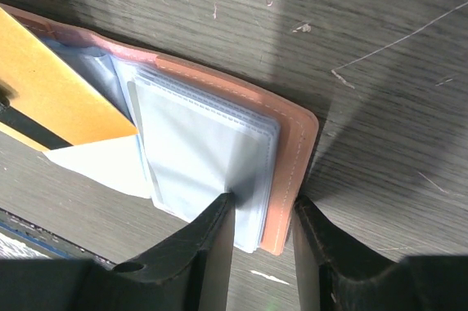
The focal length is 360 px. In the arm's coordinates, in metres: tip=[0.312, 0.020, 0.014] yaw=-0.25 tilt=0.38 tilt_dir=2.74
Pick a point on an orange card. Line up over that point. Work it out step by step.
Orange card: pixel (16, 64)
Going straight down, the gripper lands at: (261, 200)
Gap right in the image ≈ -0.075 m
Gap up in the image ≈ 0.060 m
Image right, in the arm's axes = (cos(yaw), sin(yaw)) = (cos(-0.25), sin(-0.25)) = (0.969, -0.247)
Image up, in the arm's axes = (-sin(yaw), cos(yaw)) = (0.247, 0.969)
Move = gap right * image right + gap up * image up = -0.075 * (0.969, -0.247) + 0.060 * (0.247, 0.969) = (-0.058, 0.077) m
New position = tip + move = (0.312, 0.020) + (-0.058, 0.077) = (0.254, 0.097) m
Distance to move = sqrt((-0.058)^2 + 0.077^2) = 0.096 m
Lined up before moving (within 0.02 m)? 0.096 >= 0.02, so no
